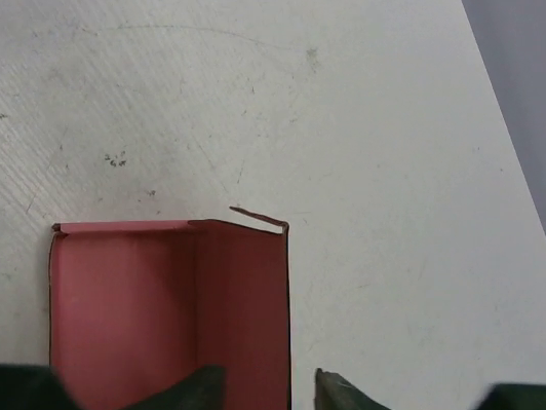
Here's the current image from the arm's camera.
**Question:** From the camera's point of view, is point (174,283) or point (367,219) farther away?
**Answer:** Point (367,219).

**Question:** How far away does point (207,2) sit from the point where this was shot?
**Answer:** 24.9 centimeters.

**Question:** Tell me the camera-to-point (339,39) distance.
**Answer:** 32.2 centimeters.

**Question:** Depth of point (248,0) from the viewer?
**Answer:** 26.9 centimeters.

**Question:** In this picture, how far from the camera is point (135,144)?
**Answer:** 21.9 centimeters.

